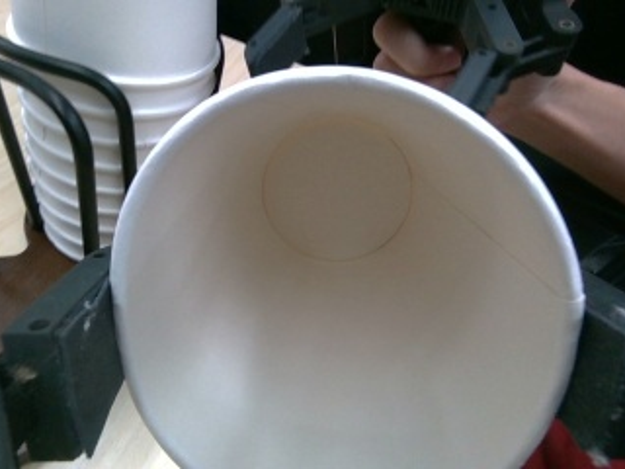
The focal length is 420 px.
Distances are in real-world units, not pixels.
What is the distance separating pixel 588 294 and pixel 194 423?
3.02 inches

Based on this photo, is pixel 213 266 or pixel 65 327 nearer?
pixel 65 327

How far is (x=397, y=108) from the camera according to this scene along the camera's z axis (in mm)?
73

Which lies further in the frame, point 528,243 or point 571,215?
point 571,215

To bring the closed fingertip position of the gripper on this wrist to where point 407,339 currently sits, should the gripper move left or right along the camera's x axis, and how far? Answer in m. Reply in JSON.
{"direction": "right", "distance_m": 0.023}

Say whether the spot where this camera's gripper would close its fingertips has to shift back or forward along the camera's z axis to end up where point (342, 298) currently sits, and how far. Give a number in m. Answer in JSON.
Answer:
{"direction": "forward", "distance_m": 0.025}

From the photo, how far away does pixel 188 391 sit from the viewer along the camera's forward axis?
3.40 inches

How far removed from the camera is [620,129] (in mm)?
298

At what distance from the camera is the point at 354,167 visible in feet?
0.47

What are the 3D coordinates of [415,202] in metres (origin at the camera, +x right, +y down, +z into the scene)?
(0.033, -0.011, 0.142)

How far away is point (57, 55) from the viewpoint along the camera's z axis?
14.7 centimetres

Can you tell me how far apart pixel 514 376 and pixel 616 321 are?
0.02 m

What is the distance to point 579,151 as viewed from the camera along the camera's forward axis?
30.5 centimetres

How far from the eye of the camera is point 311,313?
0.13 m

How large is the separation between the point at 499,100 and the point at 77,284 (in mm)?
268

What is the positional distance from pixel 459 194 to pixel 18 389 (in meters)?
0.09

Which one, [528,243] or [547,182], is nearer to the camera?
[528,243]

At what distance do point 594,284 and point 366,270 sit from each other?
7.7 centimetres

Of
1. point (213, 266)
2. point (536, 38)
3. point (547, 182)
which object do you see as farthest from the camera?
point (547, 182)

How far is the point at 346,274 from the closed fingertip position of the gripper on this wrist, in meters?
0.04

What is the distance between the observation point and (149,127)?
17.4 centimetres

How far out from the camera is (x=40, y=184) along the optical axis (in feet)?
0.65

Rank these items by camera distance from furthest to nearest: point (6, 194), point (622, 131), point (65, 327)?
1. point (622, 131)
2. point (6, 194)
3. point (65, 327)

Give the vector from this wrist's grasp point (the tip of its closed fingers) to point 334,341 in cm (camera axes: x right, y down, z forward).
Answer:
(0.6, 2.3, 0.6)

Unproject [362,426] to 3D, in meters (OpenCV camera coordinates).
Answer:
(0.011, 0.043, 0.095)

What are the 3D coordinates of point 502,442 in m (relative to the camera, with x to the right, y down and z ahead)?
(0.034, 0.037, 0.079)

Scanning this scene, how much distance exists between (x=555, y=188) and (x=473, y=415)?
1.191ft
